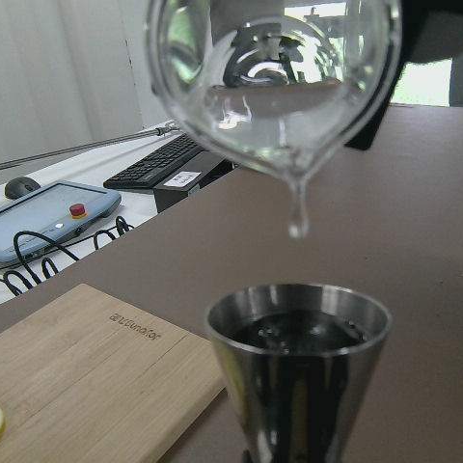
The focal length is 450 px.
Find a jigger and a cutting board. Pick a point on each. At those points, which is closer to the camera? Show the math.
Jigger: pixel (297, 397), depth ~ 10.5 cm
Cutting board: pixel (95, 380), depth ~ 40.0 cm
Depths: 10.5 < 40.0
Answer: jigger
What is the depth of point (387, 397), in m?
0.381
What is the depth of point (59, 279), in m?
0.576
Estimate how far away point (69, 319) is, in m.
0.478
